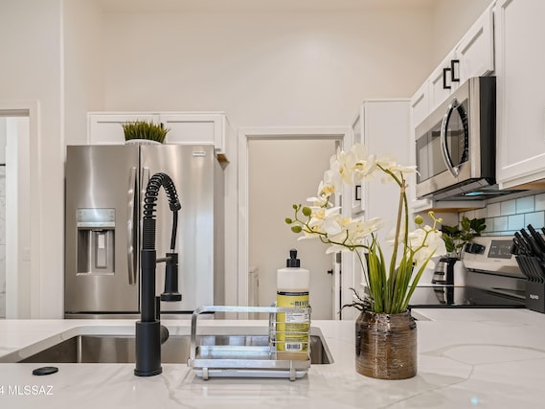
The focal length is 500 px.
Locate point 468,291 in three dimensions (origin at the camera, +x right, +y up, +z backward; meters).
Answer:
(0.98, -0.44, -2.51)

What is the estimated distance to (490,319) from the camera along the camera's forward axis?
5.61 ft

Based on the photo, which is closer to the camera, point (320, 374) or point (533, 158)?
point (320, 374)

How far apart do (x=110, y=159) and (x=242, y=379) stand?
236 centimetres

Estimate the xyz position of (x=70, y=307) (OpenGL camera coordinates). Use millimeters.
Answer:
(-1237, -633, -3085)

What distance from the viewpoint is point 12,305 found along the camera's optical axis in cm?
409

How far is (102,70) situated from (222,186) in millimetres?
1309

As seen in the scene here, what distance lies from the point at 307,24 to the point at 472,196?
6.66 feet

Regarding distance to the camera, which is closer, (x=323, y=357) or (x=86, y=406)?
(x=86, y=406)

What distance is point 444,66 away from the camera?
2.36 metres

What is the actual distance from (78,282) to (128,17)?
83.5 inches

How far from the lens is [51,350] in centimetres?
145

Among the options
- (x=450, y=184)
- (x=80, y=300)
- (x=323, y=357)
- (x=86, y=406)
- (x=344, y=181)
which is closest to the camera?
(x=86, y=406)

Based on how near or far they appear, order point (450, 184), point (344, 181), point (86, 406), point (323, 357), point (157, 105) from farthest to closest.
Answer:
point (157, 105) → point (450, 184) → point (323, 357) → point (344, 181) → point (86, 406)

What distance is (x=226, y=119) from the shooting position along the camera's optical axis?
372 cm

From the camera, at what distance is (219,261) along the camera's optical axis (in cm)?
347

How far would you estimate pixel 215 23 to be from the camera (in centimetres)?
391

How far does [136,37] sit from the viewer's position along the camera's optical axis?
12.9 feet

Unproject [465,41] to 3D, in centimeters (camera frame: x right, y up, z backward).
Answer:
(82, 69, -211)

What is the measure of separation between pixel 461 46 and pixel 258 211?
3324 mm

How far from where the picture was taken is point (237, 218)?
384 centimetres

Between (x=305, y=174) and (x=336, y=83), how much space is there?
1.55 metres

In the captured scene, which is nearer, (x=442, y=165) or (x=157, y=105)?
(x=442, y=165)
